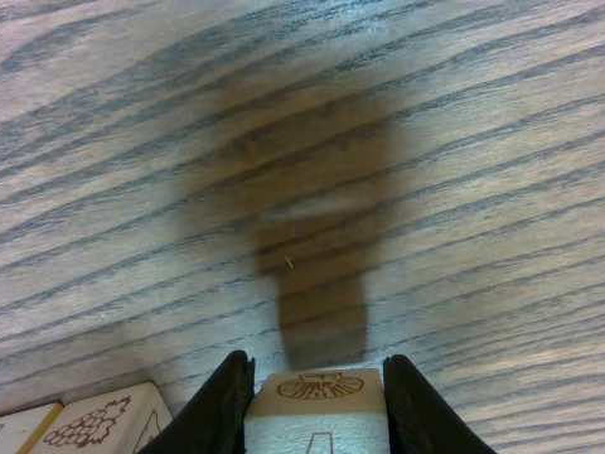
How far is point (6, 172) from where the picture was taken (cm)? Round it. Roughly 11 cm from the viewpoint.
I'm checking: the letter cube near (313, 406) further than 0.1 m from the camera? no
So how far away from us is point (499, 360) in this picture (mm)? Close to 125 mm.
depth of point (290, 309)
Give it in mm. 120 mm.
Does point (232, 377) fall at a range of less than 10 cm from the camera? yes
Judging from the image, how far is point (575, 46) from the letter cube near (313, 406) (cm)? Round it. Close to 10 cm.
